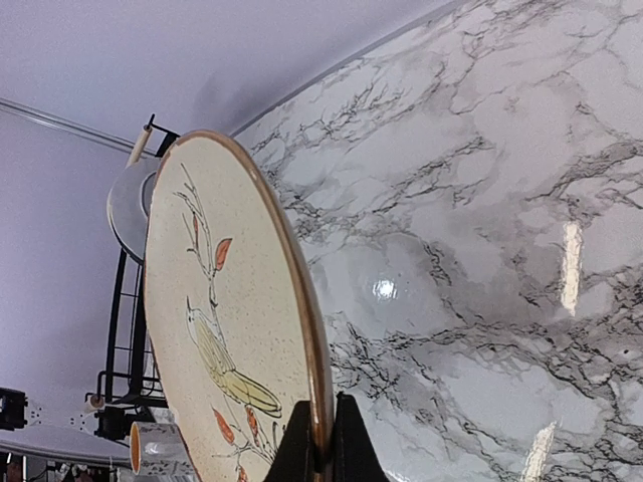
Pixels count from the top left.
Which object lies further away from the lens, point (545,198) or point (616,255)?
point (545,198)
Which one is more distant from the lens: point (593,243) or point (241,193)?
point (593,243)
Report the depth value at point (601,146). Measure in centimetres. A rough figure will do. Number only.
16
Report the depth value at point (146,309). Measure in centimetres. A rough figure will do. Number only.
22
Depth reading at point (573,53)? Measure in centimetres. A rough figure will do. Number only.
19
